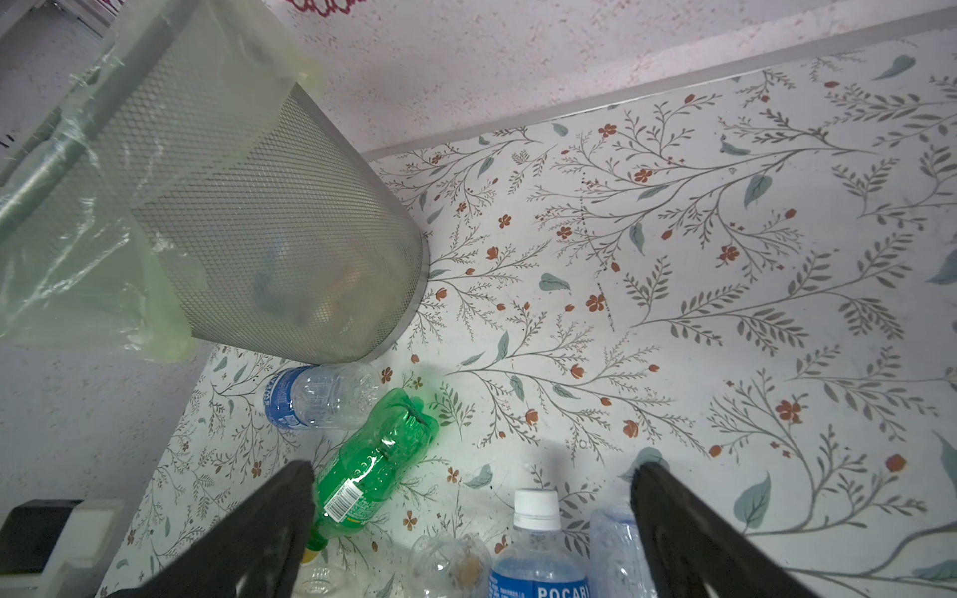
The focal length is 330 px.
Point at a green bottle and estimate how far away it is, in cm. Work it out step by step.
Position in the image: (387, 445)
Opposite edges: (338, 453), (390, 495)
Apparent size = √((390 - 338)² + (495 - 453)²) = 67 px
Physical size ≈ 5.7 cm
Distance from the camera = focal length × physical size / apparent size = 330 × 5.7 / 67 = 28.1 cm
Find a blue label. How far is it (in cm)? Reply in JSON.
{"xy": [277, 399], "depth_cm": 35.7}
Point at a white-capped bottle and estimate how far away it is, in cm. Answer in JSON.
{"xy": [536, 569], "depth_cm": 20.2}
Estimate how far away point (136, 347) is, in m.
0.24
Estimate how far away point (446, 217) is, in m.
0.44
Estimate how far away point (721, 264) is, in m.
0.27
